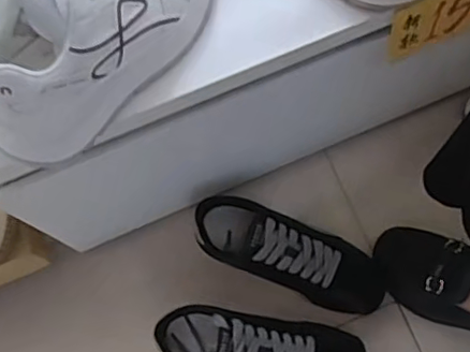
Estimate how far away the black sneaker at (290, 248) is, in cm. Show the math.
Edges: (194, 210), (385, 297)
Actual size parallel to the image plane ≈ 24.7 cm
Apparent size = sqrt((385 - 194)^2 + (297 - 210)^2) = 210 px
Focal length ≈ 610 px
Depth = focal length * actual size / apparent size = 610 * 24.7 / 210 = 71.7 cm
